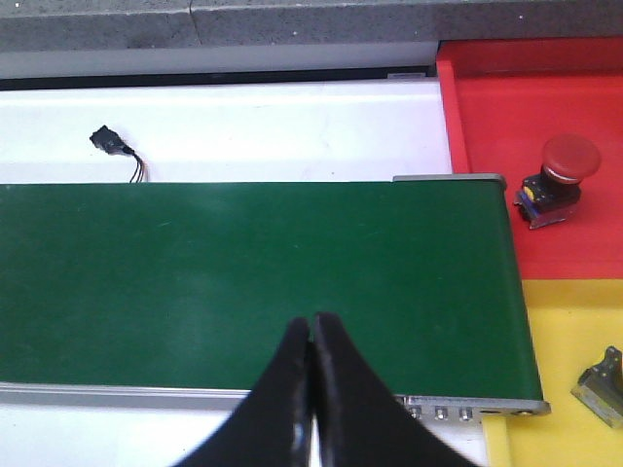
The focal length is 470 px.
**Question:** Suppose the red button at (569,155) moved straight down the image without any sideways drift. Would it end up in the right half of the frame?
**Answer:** yes

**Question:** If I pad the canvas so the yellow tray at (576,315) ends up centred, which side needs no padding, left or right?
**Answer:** left

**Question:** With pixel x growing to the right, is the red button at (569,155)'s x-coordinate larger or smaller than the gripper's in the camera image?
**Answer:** larger

